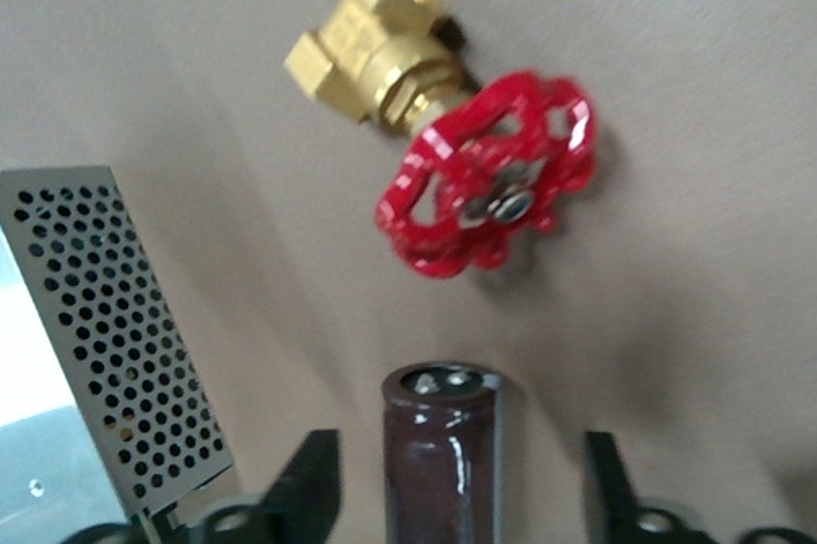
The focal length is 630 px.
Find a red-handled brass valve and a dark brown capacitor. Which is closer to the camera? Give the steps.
Red-handled brass valve: at (463, 146), depth ≈ 11.3 cm
Dark brown capacitor: at (442, 489), depth ≈ 14.0 cm
Compare the depths: 11.3 < 14.0
Answer: red-handled brass valve
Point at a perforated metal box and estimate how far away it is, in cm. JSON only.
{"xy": [88, 336], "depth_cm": 18.1}
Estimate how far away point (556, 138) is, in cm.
12.1
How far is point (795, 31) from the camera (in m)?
0.132
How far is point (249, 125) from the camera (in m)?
0.183
